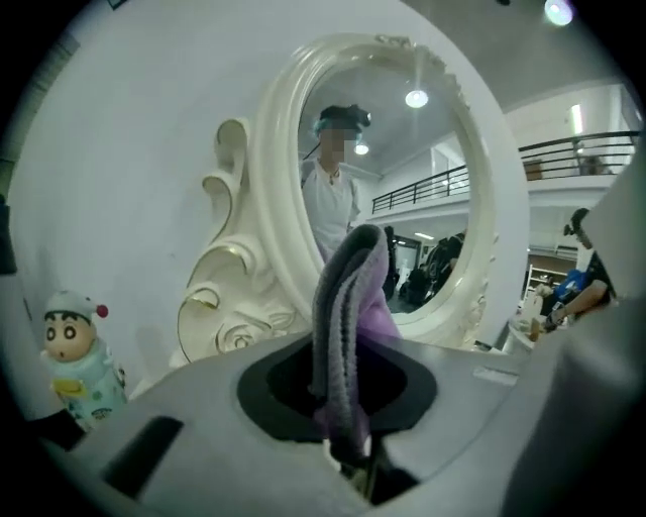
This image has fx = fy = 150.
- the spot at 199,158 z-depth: 0.116 m
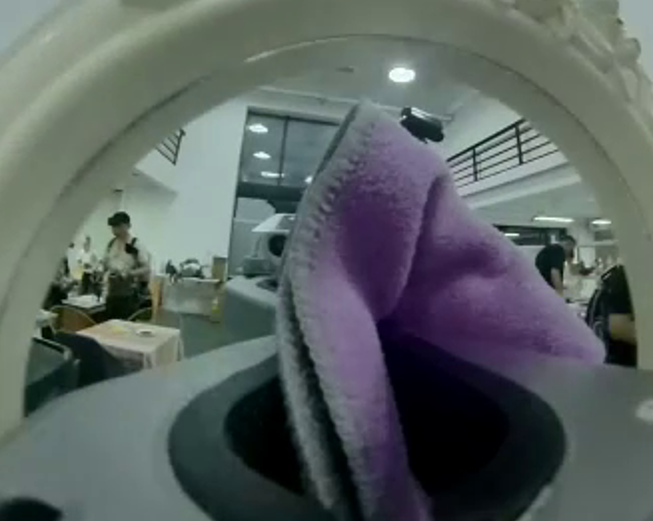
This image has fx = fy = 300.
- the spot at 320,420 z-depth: 0.082 m
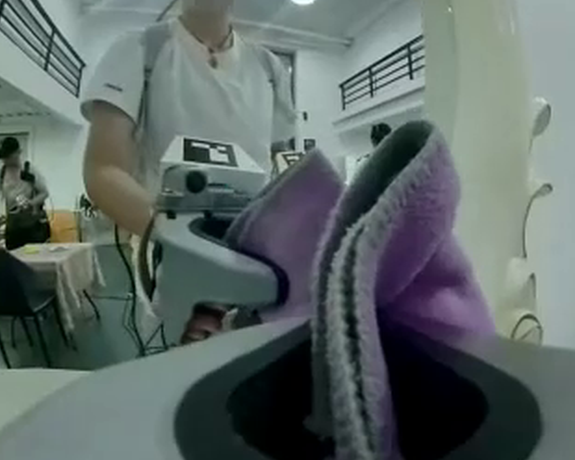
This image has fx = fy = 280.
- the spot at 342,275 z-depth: 0.082 m
